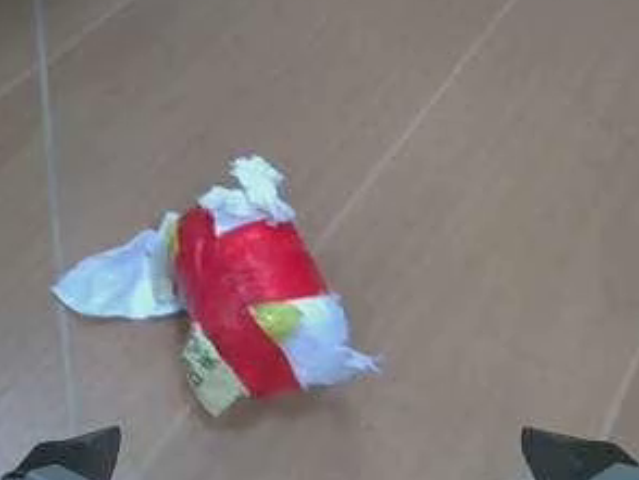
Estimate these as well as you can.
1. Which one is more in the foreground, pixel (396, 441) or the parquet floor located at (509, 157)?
pixel (396, 441)
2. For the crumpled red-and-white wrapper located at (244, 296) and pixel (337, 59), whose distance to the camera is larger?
pixel (337, 59)
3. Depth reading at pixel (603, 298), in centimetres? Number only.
39.0
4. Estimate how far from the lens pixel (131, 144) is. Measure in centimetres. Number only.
35.7
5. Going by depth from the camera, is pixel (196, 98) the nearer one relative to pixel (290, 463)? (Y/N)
N.
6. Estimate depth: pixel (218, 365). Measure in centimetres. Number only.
28.7
